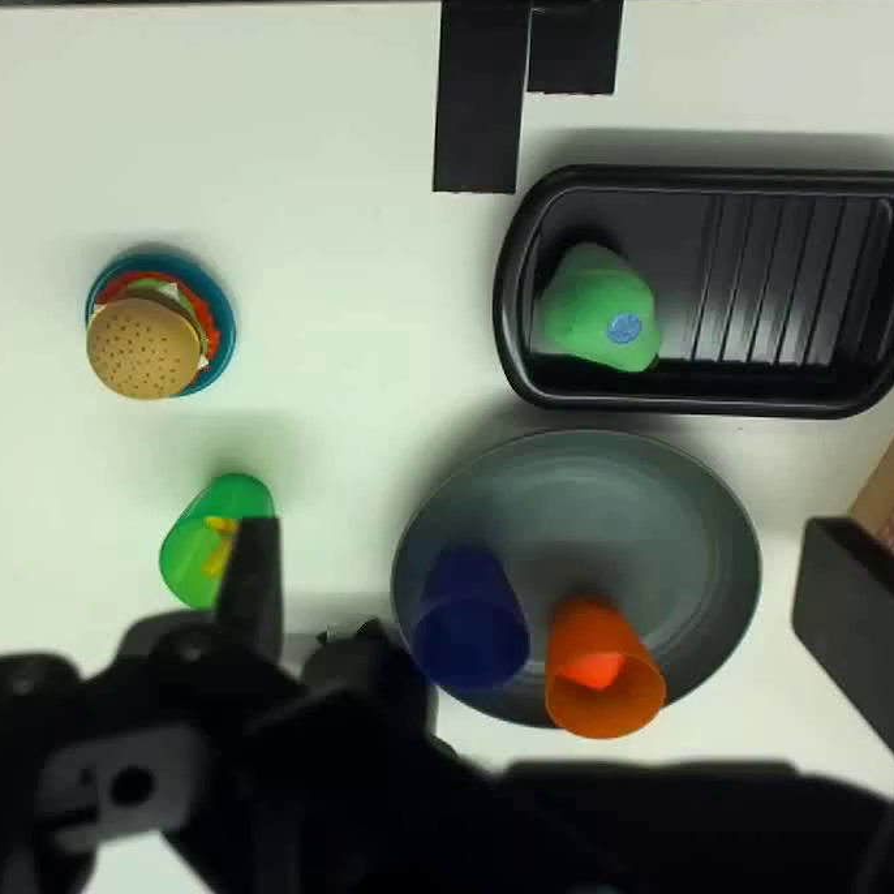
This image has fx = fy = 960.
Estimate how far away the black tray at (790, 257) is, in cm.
59.9
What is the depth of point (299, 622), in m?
0.742
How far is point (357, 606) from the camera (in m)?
0.732
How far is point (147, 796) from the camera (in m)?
0.116
